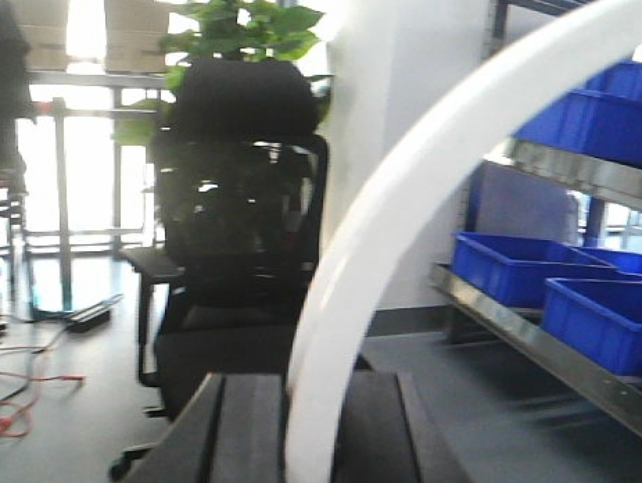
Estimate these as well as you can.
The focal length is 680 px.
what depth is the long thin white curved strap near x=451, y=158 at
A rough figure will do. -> 8 cm
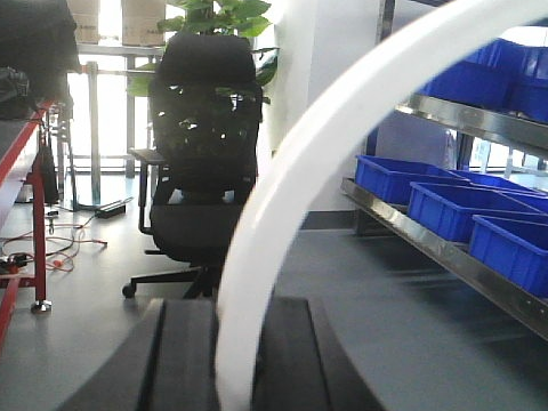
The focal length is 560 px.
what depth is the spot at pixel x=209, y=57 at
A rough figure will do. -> 223 cm
